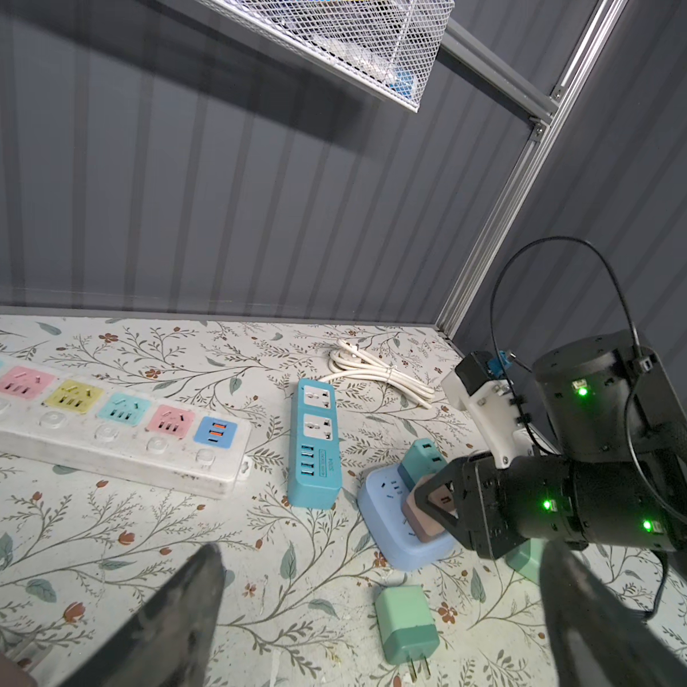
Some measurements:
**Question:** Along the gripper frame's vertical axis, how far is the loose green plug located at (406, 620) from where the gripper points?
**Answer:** 24.3 cm down

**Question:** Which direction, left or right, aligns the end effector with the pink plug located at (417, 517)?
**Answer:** right

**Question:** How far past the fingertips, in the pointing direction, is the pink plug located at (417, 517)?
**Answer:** about 20.5 cm

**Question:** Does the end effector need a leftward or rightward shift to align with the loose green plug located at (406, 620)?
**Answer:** right

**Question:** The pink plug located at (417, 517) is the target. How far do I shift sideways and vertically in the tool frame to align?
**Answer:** 3.9 cm right; 22.5 cm down

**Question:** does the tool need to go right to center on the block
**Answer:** yes

